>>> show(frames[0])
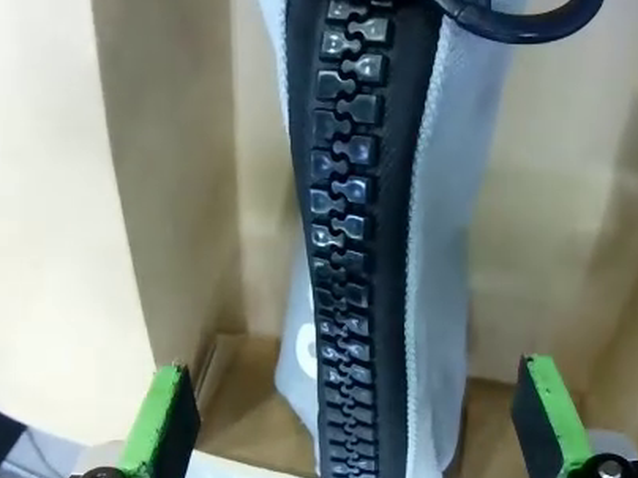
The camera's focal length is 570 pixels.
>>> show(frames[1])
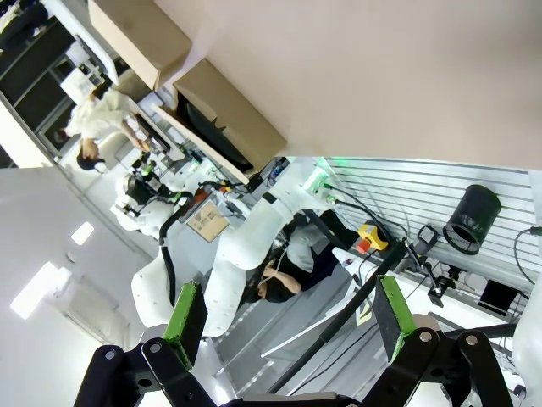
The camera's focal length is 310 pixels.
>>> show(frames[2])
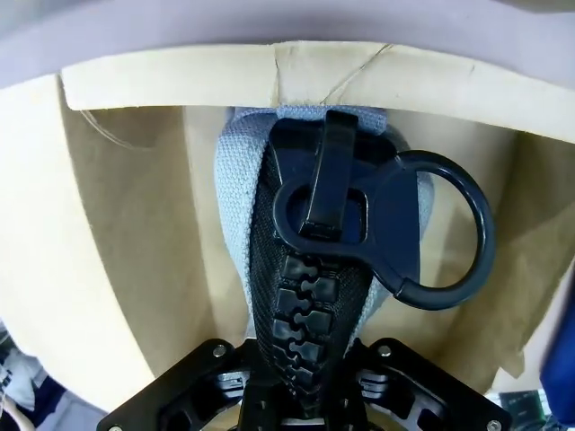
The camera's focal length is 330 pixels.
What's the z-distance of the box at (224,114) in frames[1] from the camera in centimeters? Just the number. 57.4
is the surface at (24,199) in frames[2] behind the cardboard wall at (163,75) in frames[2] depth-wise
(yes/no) yes
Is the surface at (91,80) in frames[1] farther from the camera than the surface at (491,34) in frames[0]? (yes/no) yes
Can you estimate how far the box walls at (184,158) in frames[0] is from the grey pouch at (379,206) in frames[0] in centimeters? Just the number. 10.3
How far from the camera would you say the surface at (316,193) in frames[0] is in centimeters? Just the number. 11.9
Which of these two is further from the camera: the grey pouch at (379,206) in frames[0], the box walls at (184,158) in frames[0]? box walls
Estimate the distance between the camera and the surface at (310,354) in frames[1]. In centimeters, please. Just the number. 60.3
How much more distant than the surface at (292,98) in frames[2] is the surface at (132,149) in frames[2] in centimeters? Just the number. 5.5
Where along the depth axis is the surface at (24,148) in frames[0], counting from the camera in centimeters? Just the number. 16.2
